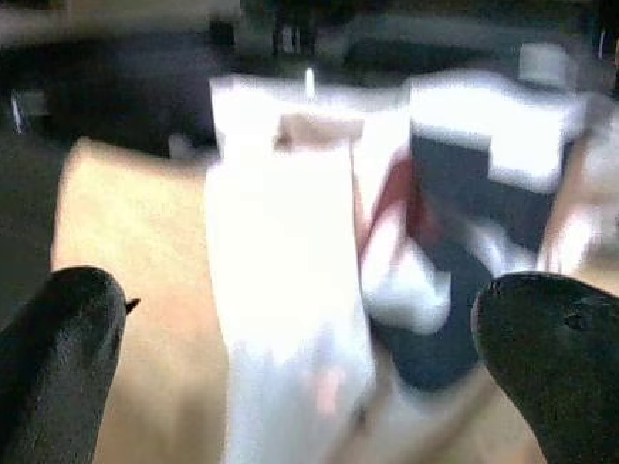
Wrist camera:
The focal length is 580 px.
Query: The spot at column 582, row 217 or the spot at column 58, row 331: which one is nearer the camera?
Result: The spot at column 58, row 331.
Query: Find the depth of the spot at column 327, row 43.
Result: 63.3cm.
Query: Quick check: how far is the spot at column 601, row 406 from the spot at column 327, row 43?
Result: 60.2cm.
